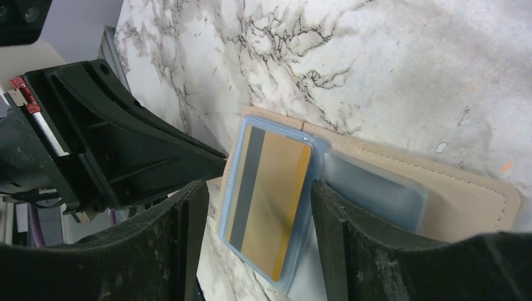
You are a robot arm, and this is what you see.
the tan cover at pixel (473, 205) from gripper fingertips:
4 inches.
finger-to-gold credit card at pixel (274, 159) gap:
1 inch.
